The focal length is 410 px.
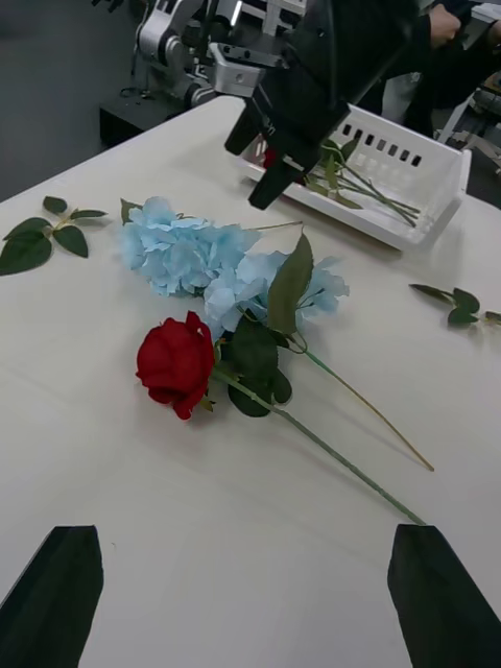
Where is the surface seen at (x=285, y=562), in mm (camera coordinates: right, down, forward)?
(29, 178, 317)

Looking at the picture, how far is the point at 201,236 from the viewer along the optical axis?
44.8 centimetres

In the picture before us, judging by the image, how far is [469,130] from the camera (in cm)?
349.4

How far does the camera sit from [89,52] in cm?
310.5

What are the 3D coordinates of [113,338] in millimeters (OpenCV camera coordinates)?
(-139, 4, 422)

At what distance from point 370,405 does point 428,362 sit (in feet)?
0.413

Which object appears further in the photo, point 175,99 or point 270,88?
point 175,99

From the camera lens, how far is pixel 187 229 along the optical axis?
17.40 inches

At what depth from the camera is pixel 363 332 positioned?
523mm

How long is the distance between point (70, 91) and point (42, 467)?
2968mm

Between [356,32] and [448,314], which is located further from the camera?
[448,314]

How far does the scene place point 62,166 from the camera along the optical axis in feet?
6.617

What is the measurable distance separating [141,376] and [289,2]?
187.92 inches

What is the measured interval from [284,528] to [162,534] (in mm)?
99

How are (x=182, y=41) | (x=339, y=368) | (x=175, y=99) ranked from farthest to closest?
(x=175, y=99), (x=182, y=41), (x=339, y=368)

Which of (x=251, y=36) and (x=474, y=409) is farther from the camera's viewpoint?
(x=251, y=36)

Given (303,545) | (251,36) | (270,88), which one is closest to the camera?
(303,545)

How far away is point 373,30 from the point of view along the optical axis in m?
0.327

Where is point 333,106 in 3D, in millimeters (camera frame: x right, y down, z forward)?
(77, -205, 366)

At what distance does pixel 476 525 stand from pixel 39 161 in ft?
7.525

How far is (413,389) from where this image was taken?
47.5 cm

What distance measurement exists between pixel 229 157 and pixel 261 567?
2.254 feet

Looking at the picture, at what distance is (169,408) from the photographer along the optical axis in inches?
15.10
